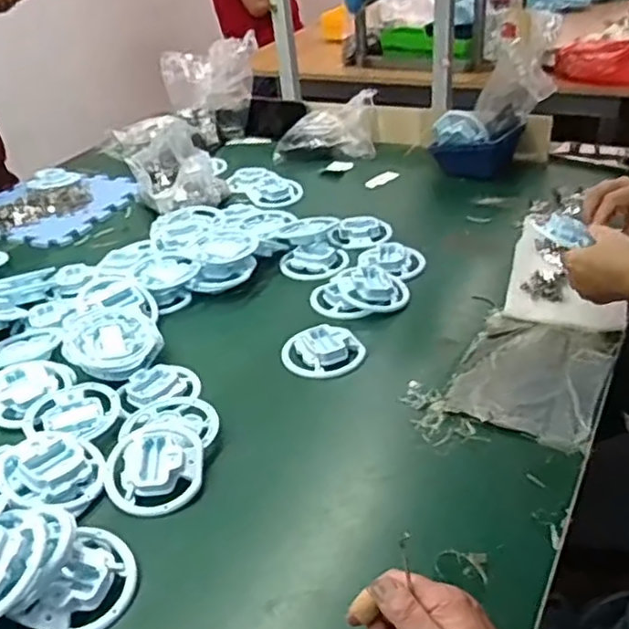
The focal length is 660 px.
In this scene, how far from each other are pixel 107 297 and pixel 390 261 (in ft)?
1.365

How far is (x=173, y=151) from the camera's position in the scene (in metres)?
1.274

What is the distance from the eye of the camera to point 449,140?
1277 millimetres

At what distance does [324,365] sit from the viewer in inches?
32.20

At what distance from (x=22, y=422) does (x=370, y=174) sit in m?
0.868

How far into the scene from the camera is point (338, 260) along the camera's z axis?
1.083 m

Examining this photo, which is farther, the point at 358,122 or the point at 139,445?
the point at 358,122

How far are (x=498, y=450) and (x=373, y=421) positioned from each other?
0.468 ft

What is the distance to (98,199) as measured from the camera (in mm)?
1358

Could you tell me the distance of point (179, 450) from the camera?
2.165 feet

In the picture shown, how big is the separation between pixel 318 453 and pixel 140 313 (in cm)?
34.3

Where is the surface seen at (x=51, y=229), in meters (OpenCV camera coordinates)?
(-0.489, -0.150, 1.259)

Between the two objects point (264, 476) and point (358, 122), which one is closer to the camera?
point (264, 476)

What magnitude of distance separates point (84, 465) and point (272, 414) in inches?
8.70

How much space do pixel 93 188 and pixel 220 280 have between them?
0.542m

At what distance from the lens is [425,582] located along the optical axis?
17.33 inches

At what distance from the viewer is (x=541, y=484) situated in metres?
0.627

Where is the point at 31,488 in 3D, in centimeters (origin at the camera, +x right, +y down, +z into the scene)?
(-27.8, 17.2, 62.4)

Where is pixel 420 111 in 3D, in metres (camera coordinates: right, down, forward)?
(0.218, -0.407, 1.447)

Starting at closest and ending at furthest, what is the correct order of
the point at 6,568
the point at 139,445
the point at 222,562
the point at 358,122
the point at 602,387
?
the point at 6,568 < the point at 222,562 < the point at 139,445 < the point at 602,387 < the point at 358,122

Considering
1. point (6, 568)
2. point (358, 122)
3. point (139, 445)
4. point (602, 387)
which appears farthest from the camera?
point (358, 122)

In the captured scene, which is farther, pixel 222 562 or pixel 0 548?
pixel 222 562

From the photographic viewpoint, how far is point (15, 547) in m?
0.513
